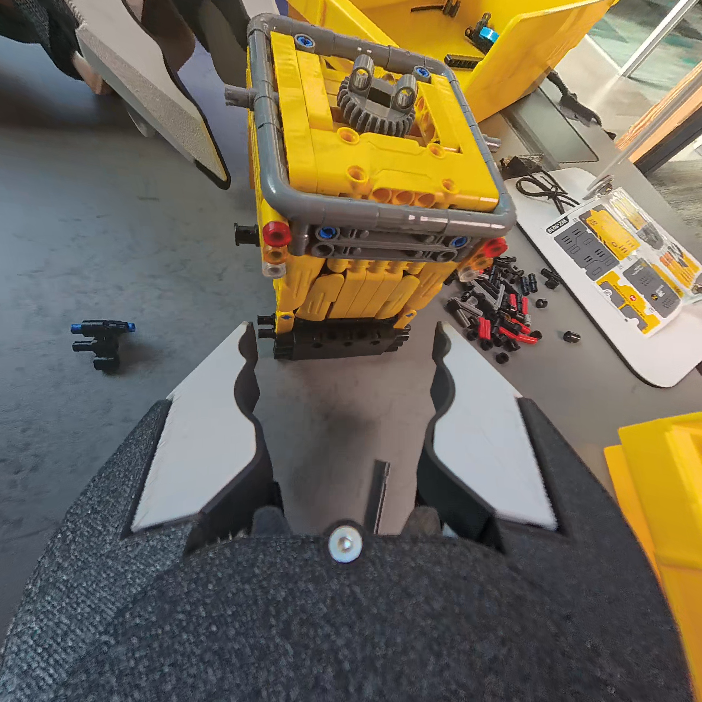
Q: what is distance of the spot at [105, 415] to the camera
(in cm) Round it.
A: 14 centimetres.
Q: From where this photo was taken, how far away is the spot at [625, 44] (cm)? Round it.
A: 305 centimetres.
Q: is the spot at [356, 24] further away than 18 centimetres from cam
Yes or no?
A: Yes.
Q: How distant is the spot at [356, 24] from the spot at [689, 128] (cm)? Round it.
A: 190 centimetres.
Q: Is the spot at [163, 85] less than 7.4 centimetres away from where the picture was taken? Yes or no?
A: No.
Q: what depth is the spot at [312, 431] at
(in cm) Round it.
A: 16 centimetres.
